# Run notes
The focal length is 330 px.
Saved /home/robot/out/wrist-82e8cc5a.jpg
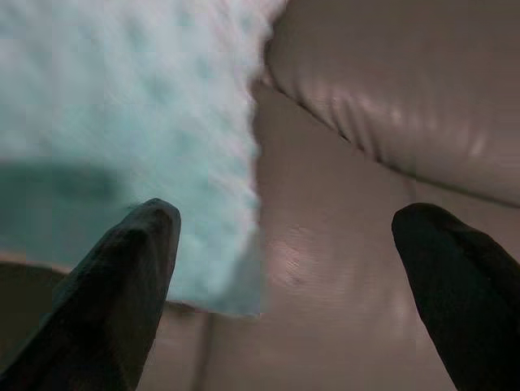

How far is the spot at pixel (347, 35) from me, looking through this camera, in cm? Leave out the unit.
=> 30.3
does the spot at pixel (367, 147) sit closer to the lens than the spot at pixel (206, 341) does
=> no
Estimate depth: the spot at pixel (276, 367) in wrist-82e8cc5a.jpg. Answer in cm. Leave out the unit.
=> 23.9
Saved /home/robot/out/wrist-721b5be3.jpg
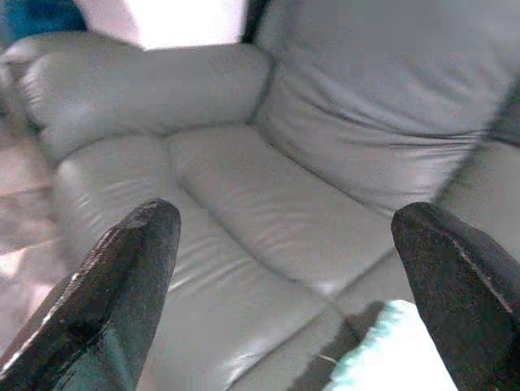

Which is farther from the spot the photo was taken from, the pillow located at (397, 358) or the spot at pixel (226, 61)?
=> spot at pixel (226, 61)
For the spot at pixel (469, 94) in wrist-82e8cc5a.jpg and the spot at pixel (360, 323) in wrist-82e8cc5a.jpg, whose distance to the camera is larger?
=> spot at pixel (469, 94) in wrist-82e8cc5a.jpg
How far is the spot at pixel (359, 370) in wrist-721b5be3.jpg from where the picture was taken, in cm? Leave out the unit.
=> 34.9
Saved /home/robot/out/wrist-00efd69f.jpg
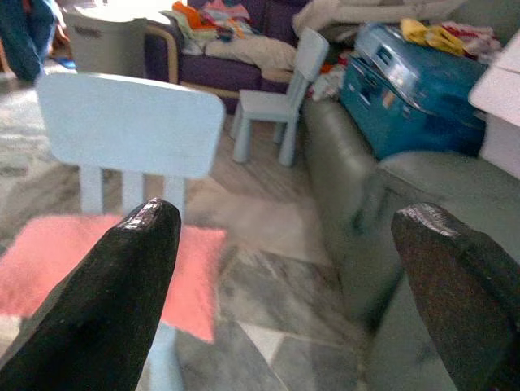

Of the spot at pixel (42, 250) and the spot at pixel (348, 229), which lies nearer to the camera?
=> spot at pixel (42, 250)
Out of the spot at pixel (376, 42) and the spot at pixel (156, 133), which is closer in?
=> spot at pixel (156, 133)
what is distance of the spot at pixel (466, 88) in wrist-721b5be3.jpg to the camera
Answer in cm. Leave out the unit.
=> 64.1
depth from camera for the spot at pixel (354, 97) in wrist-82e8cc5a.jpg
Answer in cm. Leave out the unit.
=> 28.9
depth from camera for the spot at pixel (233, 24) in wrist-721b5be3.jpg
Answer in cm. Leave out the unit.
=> 96.9
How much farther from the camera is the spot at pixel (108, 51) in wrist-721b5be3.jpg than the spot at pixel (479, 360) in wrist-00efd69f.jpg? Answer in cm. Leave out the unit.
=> 73.5
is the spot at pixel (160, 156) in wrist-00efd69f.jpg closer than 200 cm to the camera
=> yes
